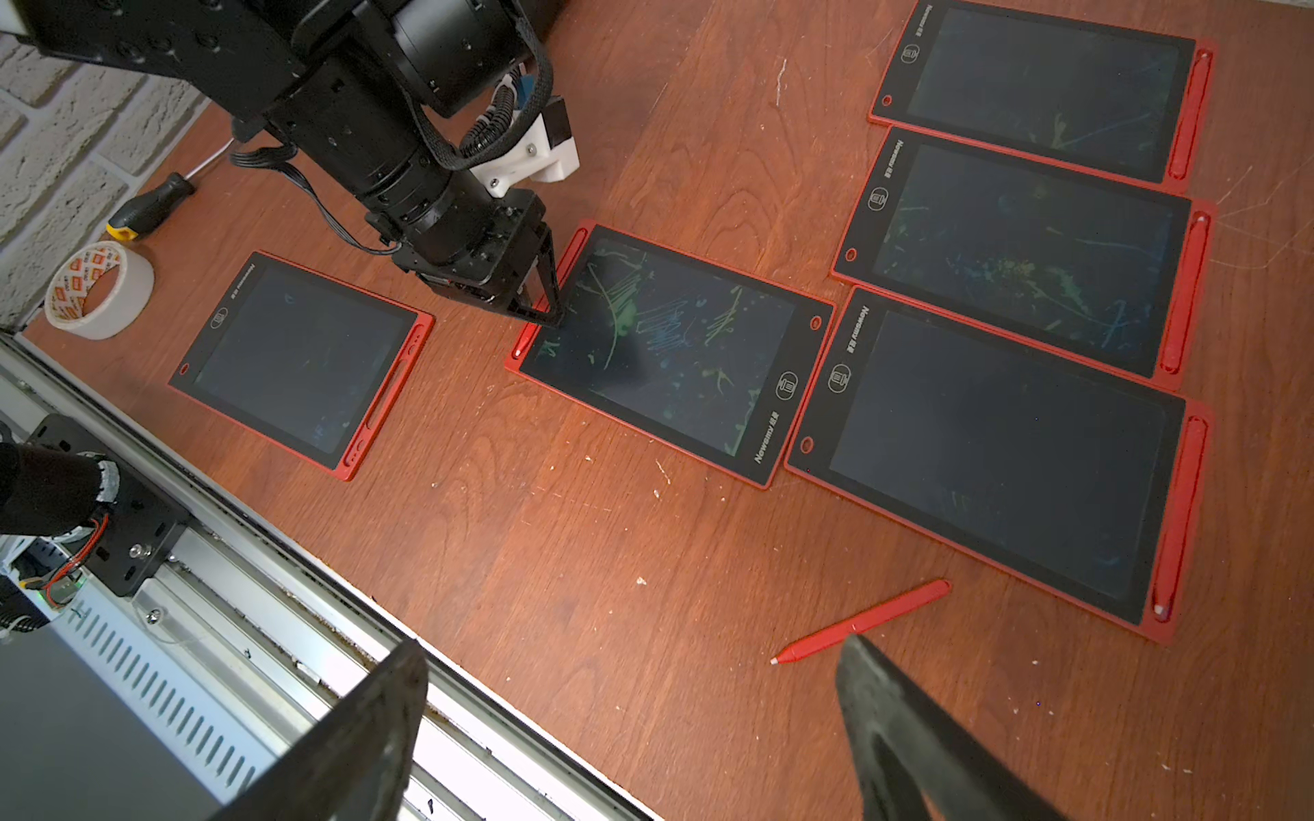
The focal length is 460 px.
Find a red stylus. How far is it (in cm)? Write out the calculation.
Location: (900, 605)
Opposite edges: (770, 662), (950, 584)
Size in pixels = √((950 - 770)² + (662 - 584)²) = 196 px
Real size ≈ 11.8 cm
Distance from the camera = focal length · real size / size in pixels = 460 · 11.8 / 196 = 27.7 cm
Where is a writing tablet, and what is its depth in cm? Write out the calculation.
Location: (681, 346)
Opposite edges: (634, 428), (711, 262)
Size in pixels = √((711 - 634)² + (428 - 262)²) = 183 px
Real size ≈ 13.7 cm
Distance from the camera = focal length · real size / size in pixels = 460 · 13.7 / 183 = 34.4 cm
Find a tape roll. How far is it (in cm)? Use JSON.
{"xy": [98, 258], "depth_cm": 44.4}
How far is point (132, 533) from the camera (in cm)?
36.1
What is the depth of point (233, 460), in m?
0.376
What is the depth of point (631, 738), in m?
0.283
